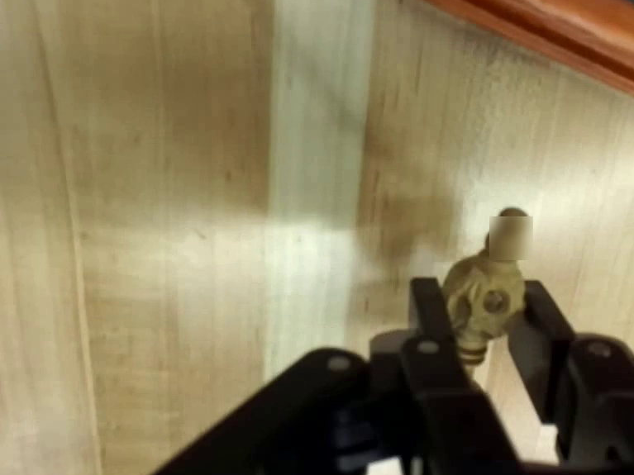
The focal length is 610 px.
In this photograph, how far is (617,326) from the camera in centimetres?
20.2

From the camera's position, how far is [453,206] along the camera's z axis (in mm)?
182

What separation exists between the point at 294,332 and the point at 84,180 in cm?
7.6

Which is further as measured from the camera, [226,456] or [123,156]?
[123,156]

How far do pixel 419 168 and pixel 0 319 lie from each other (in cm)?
13.0

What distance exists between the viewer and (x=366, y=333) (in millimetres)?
197

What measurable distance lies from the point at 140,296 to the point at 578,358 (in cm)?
12.6

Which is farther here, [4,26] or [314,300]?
[314,300]

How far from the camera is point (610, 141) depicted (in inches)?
6.96

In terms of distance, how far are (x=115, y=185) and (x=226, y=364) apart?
2.61 inches

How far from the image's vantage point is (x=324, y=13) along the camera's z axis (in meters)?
0.160

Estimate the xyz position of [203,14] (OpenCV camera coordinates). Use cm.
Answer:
(-2.8, -5.6, 15.8)

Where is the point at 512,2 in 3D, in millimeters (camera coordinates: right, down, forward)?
(48, -58, 146)

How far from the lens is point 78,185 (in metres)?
0.173

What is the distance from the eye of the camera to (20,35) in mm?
158

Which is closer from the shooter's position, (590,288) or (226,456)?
(226,456)

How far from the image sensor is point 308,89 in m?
0.167

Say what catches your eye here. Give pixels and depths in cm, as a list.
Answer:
- chessboard (627,49): 15.2 cm
